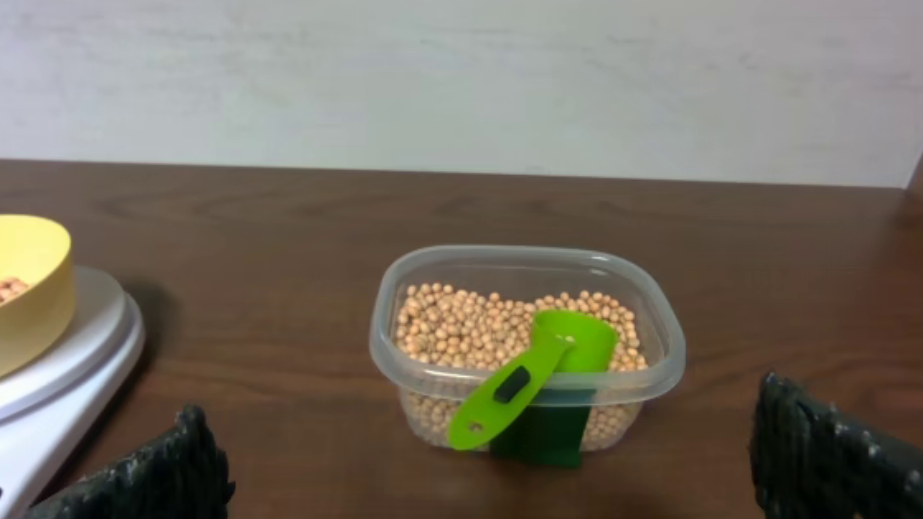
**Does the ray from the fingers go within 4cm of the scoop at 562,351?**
no

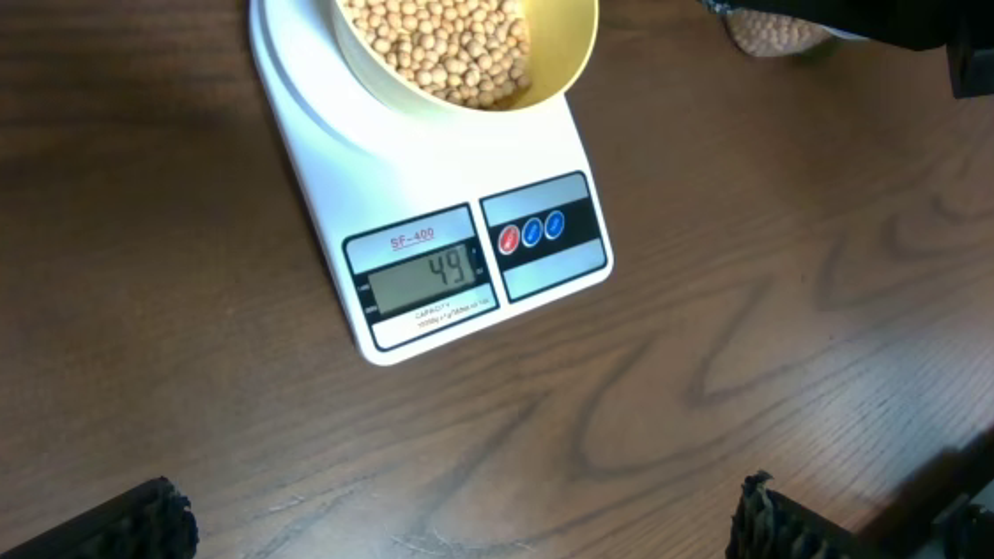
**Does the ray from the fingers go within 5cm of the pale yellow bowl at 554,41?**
no

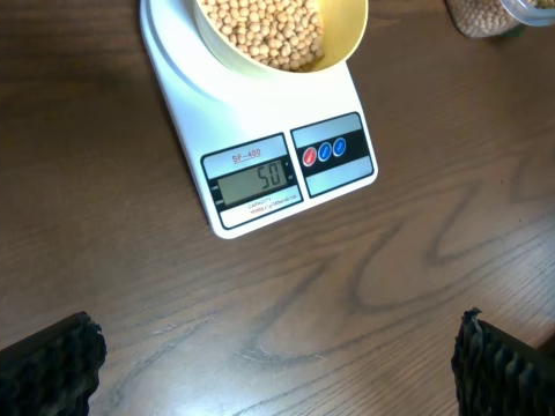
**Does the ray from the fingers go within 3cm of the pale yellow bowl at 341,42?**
no

